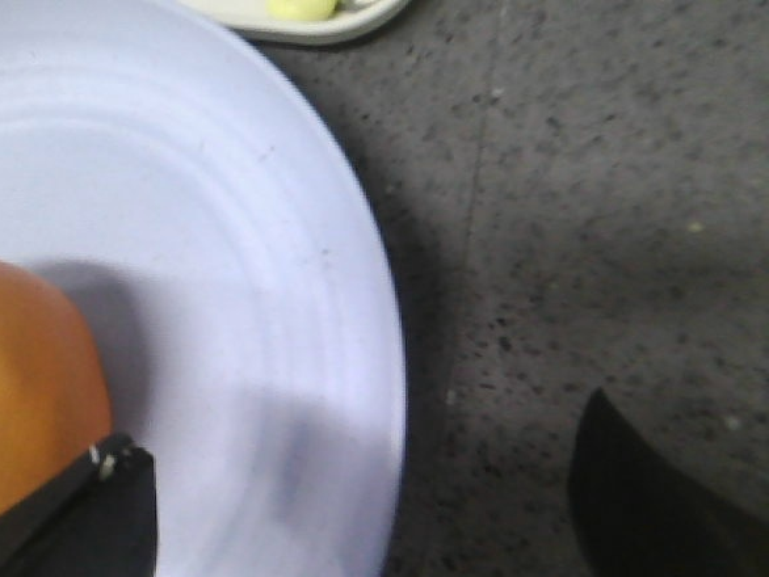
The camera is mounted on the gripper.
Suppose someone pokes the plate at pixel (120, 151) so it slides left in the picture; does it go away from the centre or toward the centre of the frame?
away from the centre
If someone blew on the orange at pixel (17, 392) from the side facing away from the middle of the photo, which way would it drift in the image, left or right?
right
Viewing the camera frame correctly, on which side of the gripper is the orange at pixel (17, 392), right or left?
left
